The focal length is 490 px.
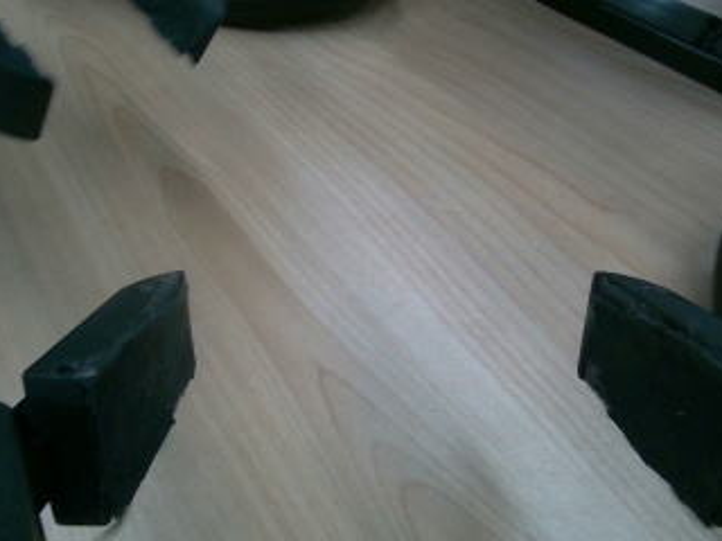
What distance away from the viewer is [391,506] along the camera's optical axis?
0.489ft

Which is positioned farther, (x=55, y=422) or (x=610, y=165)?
(x=610, y=165)

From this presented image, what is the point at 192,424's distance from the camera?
166 millimetres

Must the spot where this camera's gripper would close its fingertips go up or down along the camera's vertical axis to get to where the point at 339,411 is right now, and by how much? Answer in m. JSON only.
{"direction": "down", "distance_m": 0.041}

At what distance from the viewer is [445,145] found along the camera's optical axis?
0.222 meters

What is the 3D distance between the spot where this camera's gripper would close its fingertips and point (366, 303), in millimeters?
72

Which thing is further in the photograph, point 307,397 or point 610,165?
point 610,165

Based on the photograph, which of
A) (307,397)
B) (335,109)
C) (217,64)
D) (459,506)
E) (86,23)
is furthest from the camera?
(86,23)

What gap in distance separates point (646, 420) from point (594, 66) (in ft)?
0.708

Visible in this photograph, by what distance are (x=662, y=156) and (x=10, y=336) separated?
0.277 meters

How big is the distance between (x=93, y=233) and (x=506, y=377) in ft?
0.594

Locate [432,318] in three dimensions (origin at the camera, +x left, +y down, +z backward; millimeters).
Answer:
(-26, 18, -180)

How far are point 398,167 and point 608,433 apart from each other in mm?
130

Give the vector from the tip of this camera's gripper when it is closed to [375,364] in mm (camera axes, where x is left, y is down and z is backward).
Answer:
(0, 26, -60)

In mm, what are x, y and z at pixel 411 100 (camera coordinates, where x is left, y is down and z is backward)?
(-24, -83, -239)

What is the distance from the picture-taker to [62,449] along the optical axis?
64mm

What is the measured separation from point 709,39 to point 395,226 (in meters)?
0.171

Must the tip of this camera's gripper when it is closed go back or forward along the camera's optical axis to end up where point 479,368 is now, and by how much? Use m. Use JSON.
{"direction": "forward", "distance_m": 0.056}

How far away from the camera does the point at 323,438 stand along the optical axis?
16.1 cm

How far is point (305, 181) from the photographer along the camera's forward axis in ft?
0.714

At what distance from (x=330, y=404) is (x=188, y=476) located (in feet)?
0.169

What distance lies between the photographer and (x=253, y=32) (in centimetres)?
27.8

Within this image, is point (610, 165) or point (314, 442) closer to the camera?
point (314, 442)

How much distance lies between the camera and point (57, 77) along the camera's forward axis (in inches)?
10.70

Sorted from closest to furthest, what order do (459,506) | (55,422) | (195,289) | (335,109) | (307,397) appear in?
(55,422) → (459,506) → (307,397) → (195,289) → (335,109)

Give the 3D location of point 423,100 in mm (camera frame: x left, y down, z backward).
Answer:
(-30, -83, -239)

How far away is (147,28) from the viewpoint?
0.950 feet
